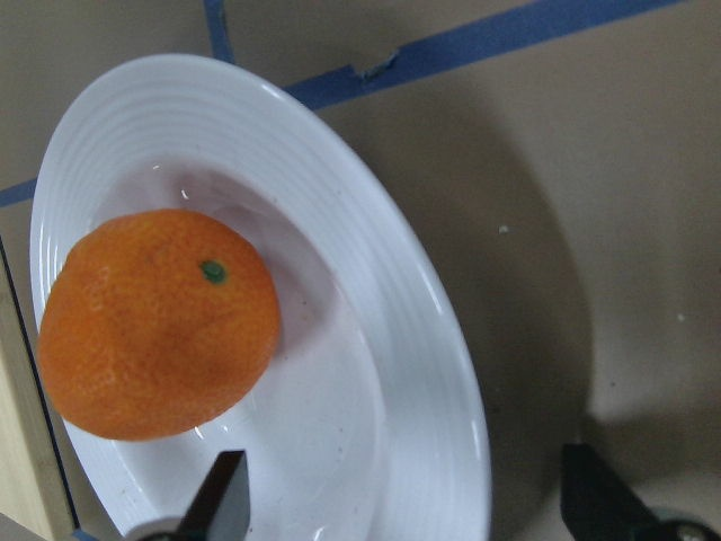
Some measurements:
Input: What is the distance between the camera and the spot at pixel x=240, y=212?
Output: 0.179 m.
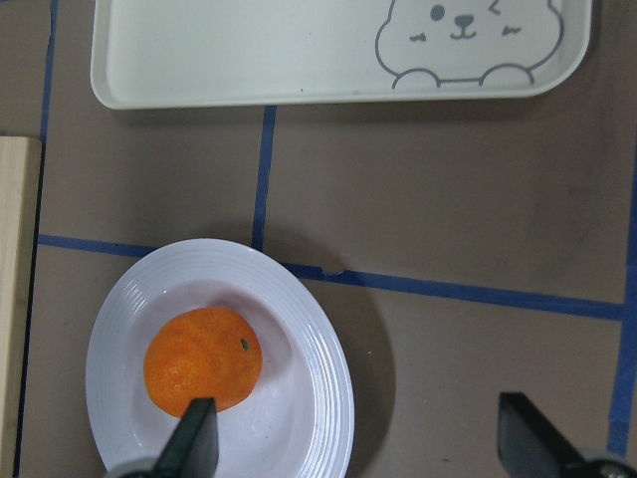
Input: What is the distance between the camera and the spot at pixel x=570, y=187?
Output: 0.273 m.
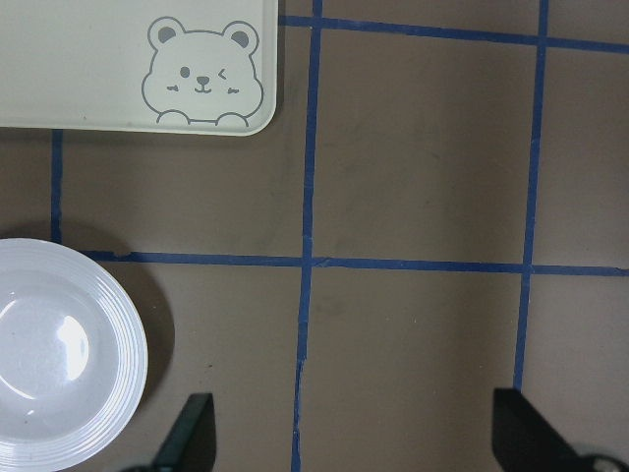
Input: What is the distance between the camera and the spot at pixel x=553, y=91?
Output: 0.478 m.
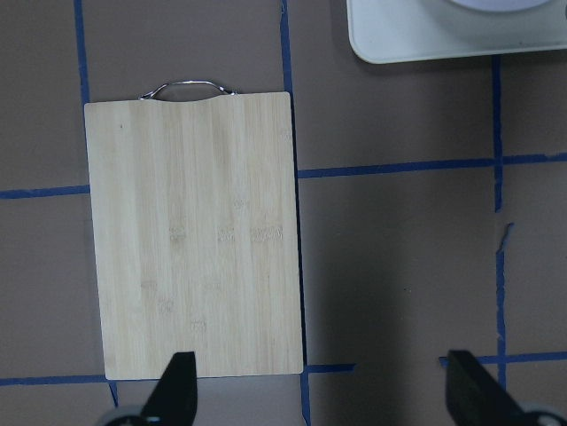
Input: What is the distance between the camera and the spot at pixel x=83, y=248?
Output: 0.498 m.
